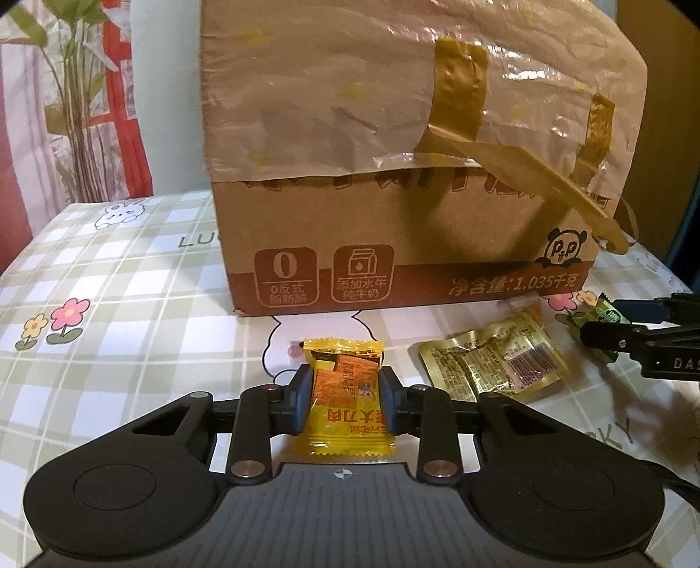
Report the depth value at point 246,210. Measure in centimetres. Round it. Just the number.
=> 16
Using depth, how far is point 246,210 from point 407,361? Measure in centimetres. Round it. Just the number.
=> 12
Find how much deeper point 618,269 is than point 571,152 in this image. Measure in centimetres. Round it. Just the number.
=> 13
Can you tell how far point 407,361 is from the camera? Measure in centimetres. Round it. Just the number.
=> 19
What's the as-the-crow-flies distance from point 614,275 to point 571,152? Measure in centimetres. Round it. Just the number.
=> 22
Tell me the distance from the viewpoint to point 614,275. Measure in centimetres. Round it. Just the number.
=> 28
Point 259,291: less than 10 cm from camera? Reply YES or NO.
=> NO
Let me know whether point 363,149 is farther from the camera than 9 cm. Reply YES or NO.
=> YES
